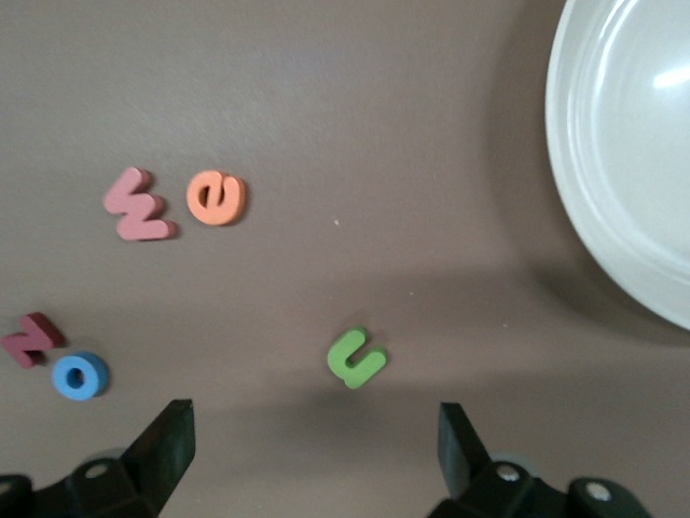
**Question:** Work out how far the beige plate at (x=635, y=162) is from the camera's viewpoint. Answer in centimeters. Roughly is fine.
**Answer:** 18

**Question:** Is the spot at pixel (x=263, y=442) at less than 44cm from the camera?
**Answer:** Yes.

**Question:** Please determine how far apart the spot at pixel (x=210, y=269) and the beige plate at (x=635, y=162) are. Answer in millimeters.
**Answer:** 199

